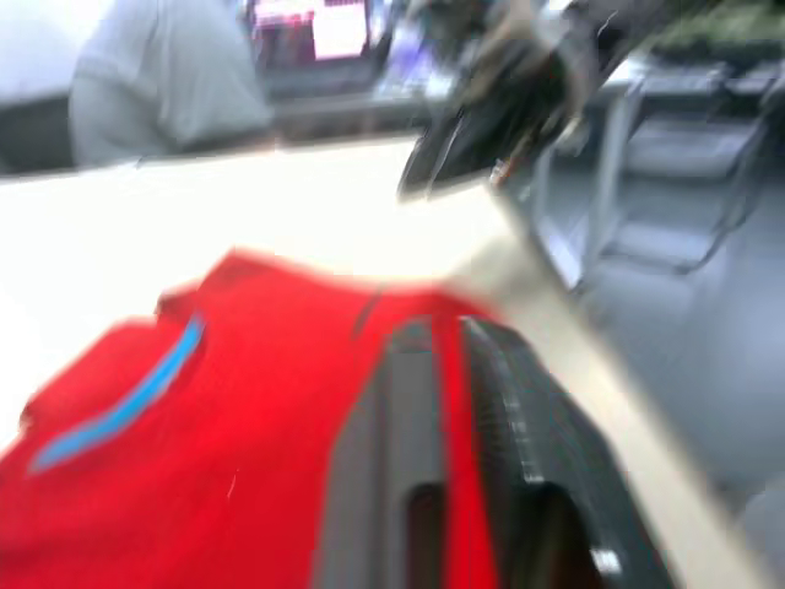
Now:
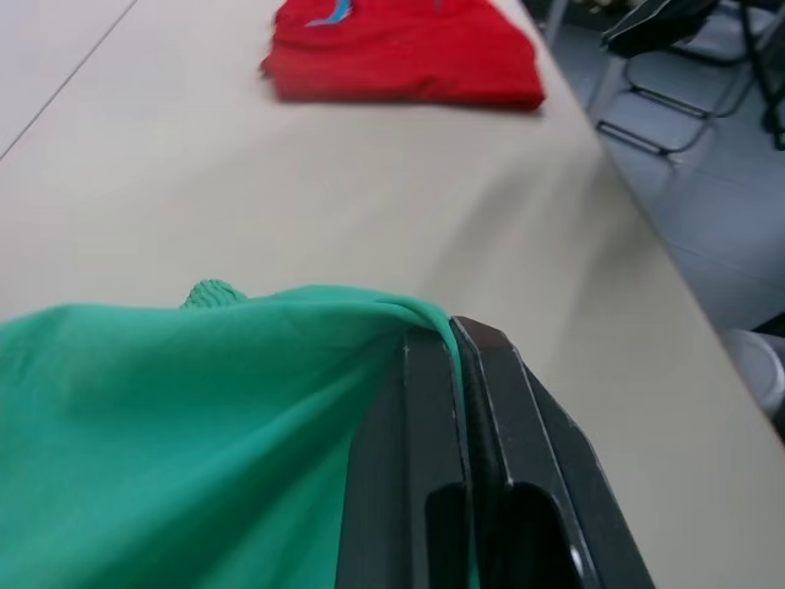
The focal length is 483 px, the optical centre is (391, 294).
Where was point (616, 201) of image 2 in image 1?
[552, 312]
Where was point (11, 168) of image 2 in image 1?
out of view
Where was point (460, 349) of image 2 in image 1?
on the gripper
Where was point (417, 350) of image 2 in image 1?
on the gripper
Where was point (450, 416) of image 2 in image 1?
on the gripper
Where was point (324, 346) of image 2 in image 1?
moved
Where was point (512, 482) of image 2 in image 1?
on the gripper
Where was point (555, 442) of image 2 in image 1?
on the gripper
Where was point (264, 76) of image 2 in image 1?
hidden
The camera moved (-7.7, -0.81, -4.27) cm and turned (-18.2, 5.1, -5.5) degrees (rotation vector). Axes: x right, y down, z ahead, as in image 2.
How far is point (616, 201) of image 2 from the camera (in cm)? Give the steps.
Same point in image 1: (552, 312)
Lens distortion: small
With the camera's turn undone = (552, 312) rotated by (18.2, -5.1, 5.5) degrees = (515, 170)
Parallax in x = 515 − 616 = -101 px
Pixels from centre = 515 − 391 = 124 px
Depth = (focal length × move right − pixels from centre × move ahead) / parallax = (483 × (-7.7) − 124 × (-4.27)) / (-101) = (-3719.1 − (-529.48)) / (-101) = -3189.62 / (-101) = 31.6 cm
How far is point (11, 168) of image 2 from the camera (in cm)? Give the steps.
Same point in image 1: out of view, so can't triangulate
Depth by eye ≈ 30.0 cm
